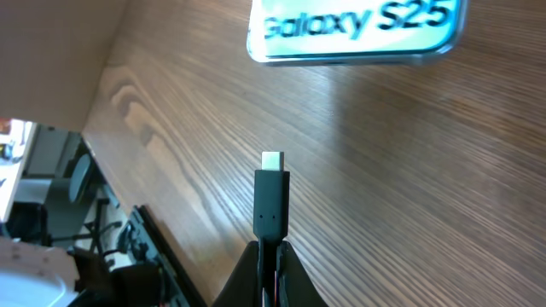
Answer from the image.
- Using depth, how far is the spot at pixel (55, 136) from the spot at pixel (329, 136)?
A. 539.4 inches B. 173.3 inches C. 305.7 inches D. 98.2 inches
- D.
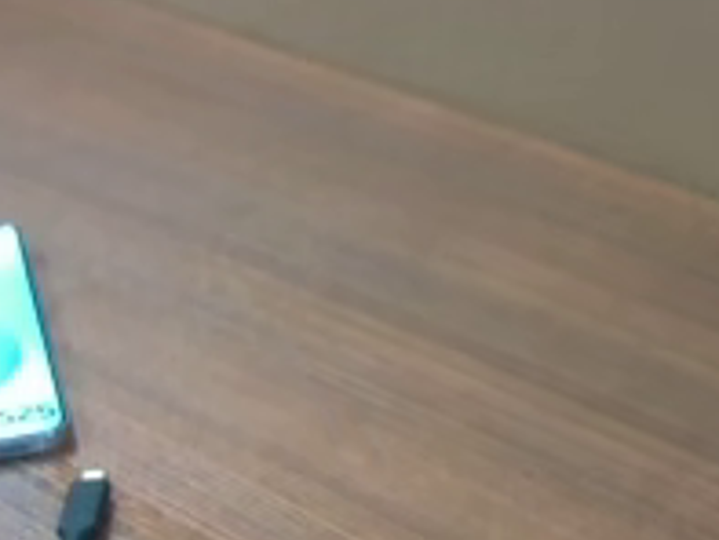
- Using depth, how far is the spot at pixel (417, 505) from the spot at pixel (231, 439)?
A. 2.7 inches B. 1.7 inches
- A.
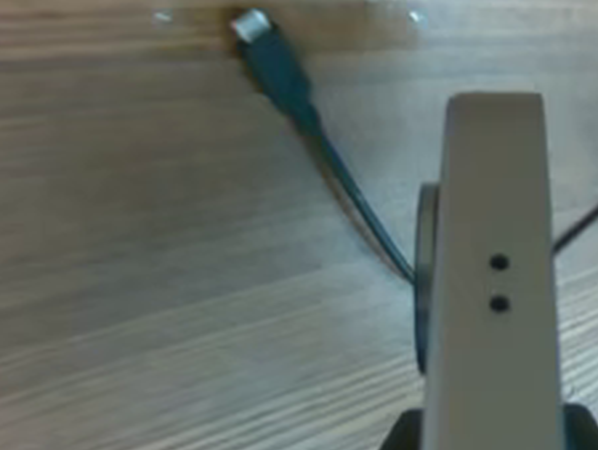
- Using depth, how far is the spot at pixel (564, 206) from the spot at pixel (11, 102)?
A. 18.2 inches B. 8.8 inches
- B.
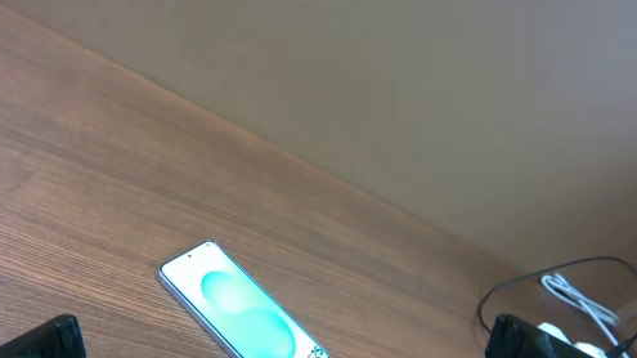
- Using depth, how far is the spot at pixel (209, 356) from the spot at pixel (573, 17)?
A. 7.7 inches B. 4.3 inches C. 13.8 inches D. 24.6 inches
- D.
